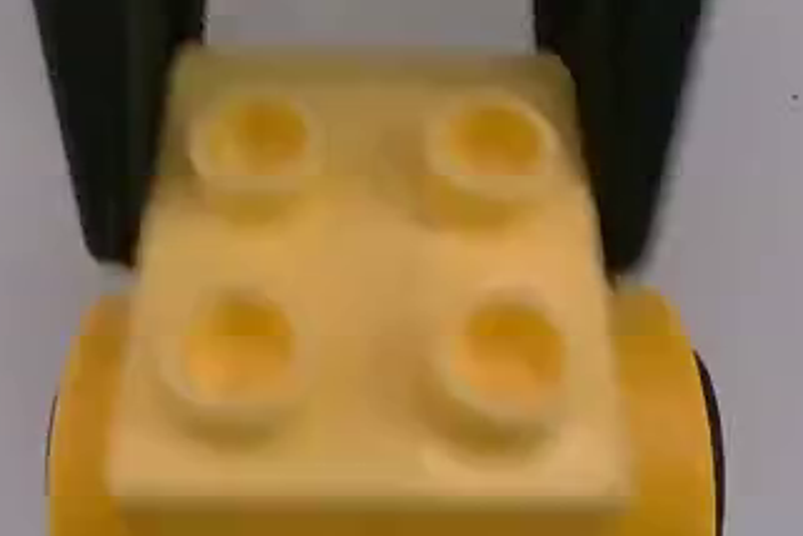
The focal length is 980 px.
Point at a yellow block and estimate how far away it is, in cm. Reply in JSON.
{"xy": [368, 391], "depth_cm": 6.5}
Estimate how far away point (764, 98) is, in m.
0.150
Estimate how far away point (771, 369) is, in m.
0.121
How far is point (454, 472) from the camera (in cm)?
6.2
